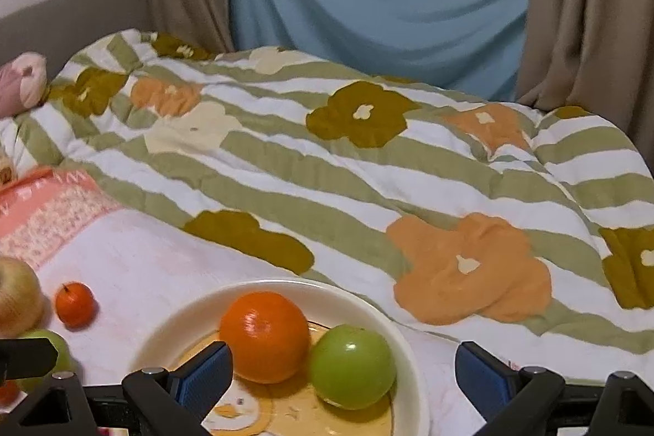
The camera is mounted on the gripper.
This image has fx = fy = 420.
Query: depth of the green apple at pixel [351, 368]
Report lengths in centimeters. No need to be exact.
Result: 24 cm
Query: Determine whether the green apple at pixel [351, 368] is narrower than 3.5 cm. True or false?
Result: false
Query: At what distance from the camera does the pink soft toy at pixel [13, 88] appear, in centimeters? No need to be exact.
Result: 82 cm
